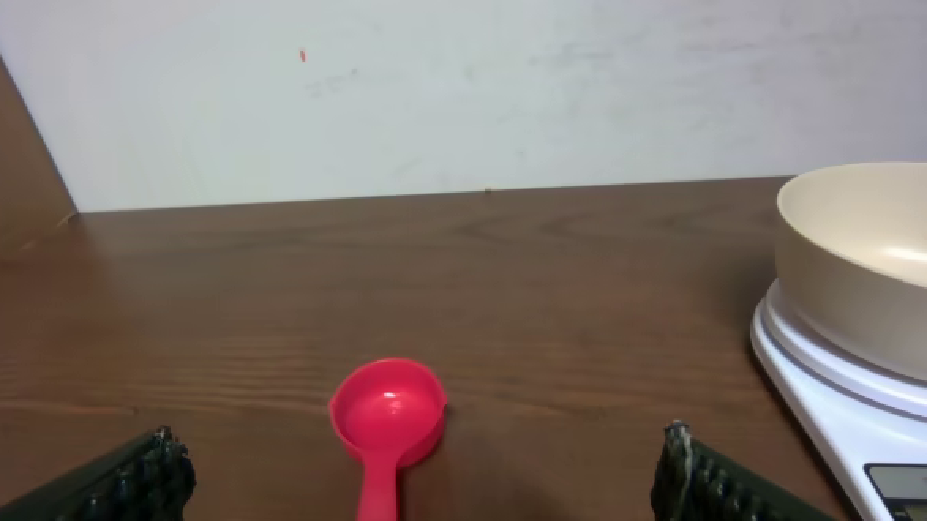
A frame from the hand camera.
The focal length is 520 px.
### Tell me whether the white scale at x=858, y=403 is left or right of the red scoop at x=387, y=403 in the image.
right

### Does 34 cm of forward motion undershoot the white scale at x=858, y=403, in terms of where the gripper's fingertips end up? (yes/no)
no

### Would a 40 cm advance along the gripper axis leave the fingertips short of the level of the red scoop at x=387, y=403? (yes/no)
no

